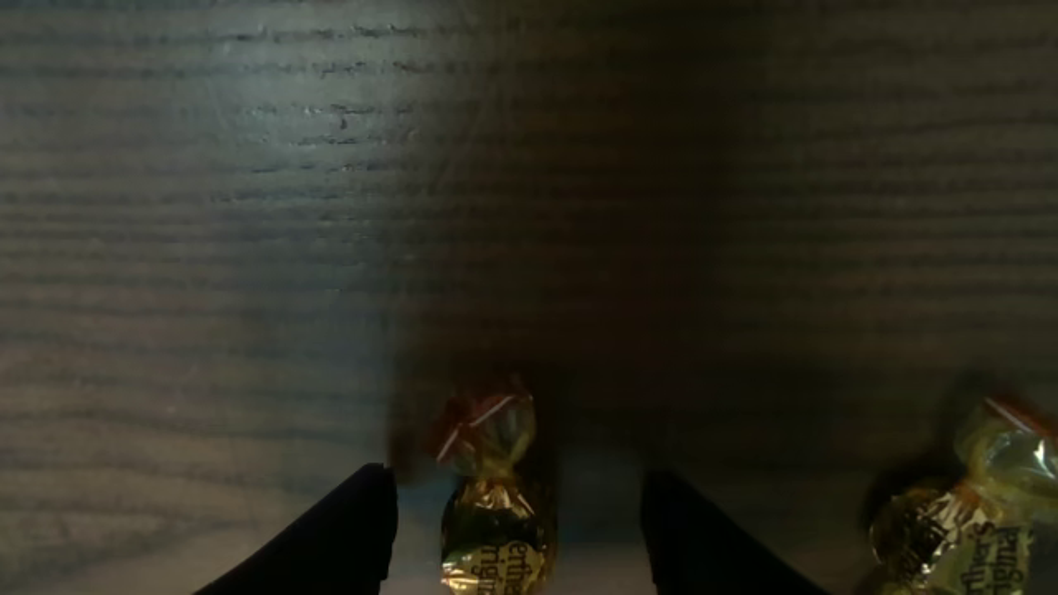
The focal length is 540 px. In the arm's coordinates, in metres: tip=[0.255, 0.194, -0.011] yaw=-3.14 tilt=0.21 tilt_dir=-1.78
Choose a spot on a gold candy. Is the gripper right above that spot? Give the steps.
Gold candy: at (493, 486)
Spot straight below the gripper: (531, 463)
Offset right in the image ≈ -0.006 m
Offset up in the image ≈ 0.003 m
Image right, in the arm's axes = (cos(yaw), sin(yaw)) = (cos(-3.14), sin(-3.14)) = (-1.000, -0.002)
Image up, in the arm's axes = (-sin(yaw), cos(yaw)) = (0.002, -1.000)
Move = offset right × image right + offset up × image up = -0.006 × (-1.000, -0.002) + 0.003 × (0.002, -1.000) = (0.006, -0.003) m
Goal = tip + move = (0.255, 0.194) + (0.006, -0.003) = (0.261, 0.191) m
Distance to move = √(0.006² + (-0.003)²) = 0.007 m
Lined up (within 0.02 m)? 0.007 < 0.02, so yes
